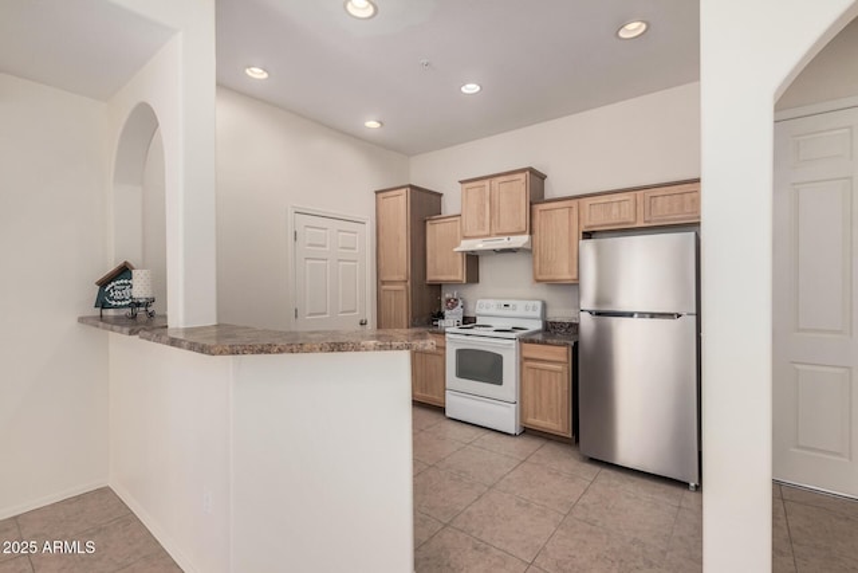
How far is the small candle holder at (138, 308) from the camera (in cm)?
240.2
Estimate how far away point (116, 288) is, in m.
2.475
